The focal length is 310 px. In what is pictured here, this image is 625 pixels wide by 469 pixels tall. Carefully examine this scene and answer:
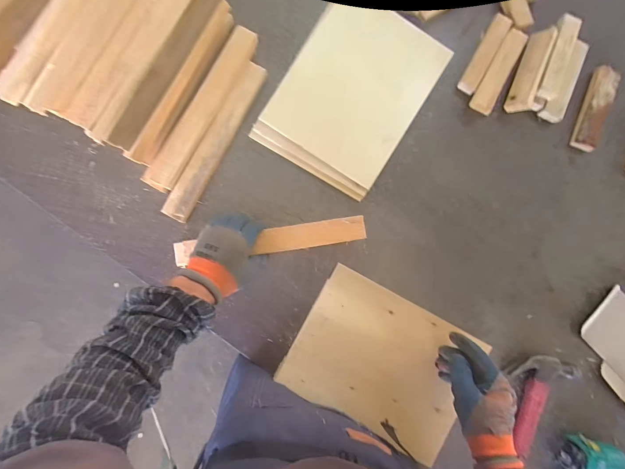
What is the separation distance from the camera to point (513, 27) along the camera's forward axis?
1.932ft

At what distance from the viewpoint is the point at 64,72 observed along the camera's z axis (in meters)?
0.438

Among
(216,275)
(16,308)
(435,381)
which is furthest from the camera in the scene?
(16,308)

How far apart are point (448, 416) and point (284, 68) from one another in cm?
66.7

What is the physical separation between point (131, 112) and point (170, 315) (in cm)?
32.5

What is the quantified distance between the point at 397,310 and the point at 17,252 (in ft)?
5.391

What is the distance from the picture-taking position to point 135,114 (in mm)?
495

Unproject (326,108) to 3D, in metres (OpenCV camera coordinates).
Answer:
(0.026, -0.230, 0.575)

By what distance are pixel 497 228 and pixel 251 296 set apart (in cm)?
46.8

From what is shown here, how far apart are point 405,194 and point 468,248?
6.05 inches

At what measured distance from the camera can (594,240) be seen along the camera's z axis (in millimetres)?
569

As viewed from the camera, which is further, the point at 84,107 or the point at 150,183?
the point at 150,183

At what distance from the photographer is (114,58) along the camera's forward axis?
45.9cm

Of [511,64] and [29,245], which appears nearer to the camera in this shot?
[511,64]

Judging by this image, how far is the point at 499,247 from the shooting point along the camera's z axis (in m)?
0.570

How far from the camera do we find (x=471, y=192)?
57.5 cm

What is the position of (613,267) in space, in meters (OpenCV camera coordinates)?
(0.558, 0.061, 0.568)

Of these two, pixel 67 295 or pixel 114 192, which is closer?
pixel 114 192

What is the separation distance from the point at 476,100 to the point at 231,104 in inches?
17.20

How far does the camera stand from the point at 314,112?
22.64 inches

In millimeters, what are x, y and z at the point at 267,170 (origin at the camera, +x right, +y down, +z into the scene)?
(-81, -115, 562)

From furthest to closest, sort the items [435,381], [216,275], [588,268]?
[588,268] > [435,381] > [216,275]

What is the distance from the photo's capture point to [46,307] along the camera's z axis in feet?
4.471
